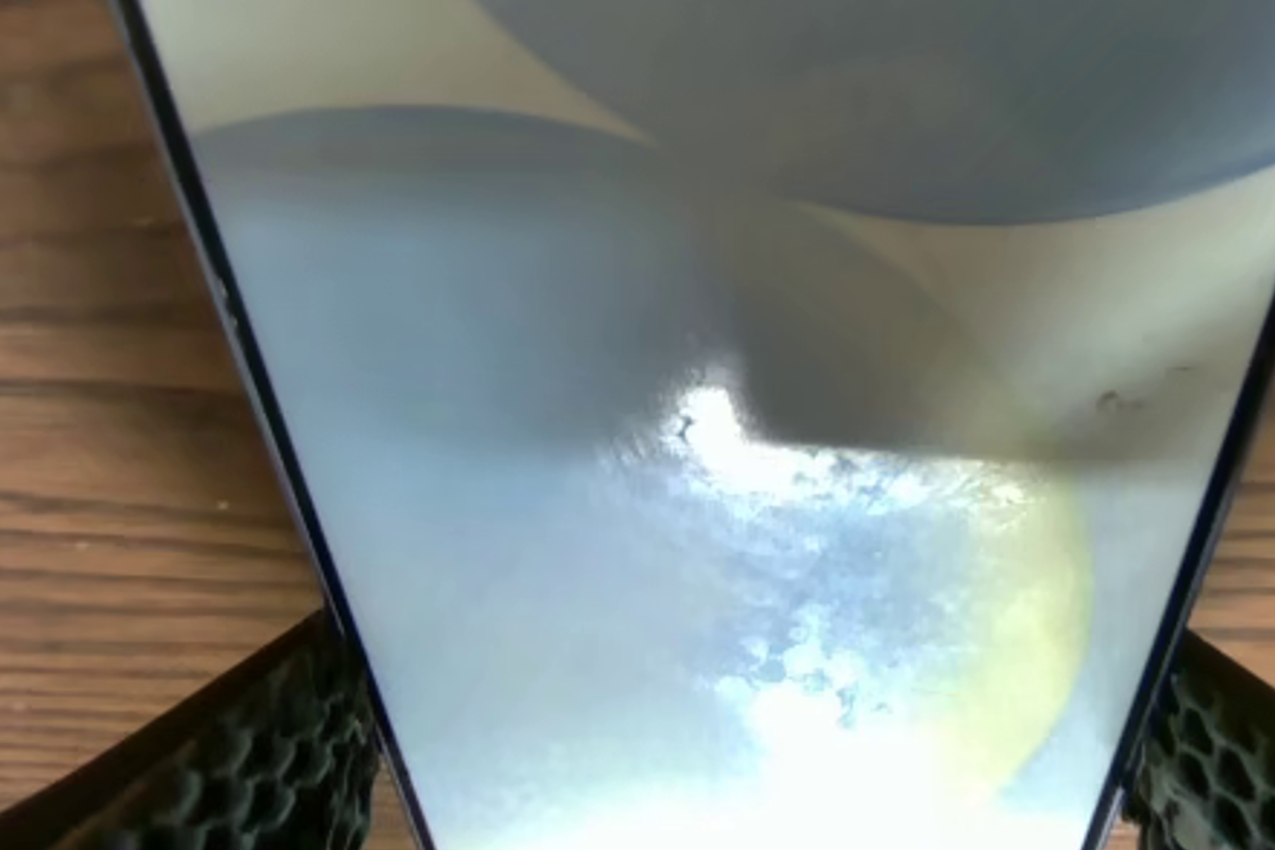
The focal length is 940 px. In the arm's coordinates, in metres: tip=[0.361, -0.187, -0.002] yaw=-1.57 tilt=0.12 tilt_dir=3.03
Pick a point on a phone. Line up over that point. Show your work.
Phone: at (756, 157)
Going straight down, the gripper lands at: (765, 666)
Offset right in the picture ≈ -0.001 m
Offset up in the picture ≈ 0.056 m
Picture right, in the arm's axes = (cos(yaw), sin(yaw)) = (cos(-1.57), sin(-1.57)) = (0.001, -1.000)
Picture up, in the arm's axes = (-sin(yaw), cos(yaw)) = (1.000, 0.001)
Move = offset right × picture right + offset up × picture up = -0.001 × (0.001, -1.000) + 0.056 × (1.000, 0.001) = (0.056, 0.001) m
Target = tip + move = (0.361, -0.187) + (0.056, 0.001) = (0.417, -0.186) m
Distance to move = √(0.056² + 0.001²) = 0.056 m
Lined up before moving (within 0.02 m)? 0.056 ≥ 0.02, so no
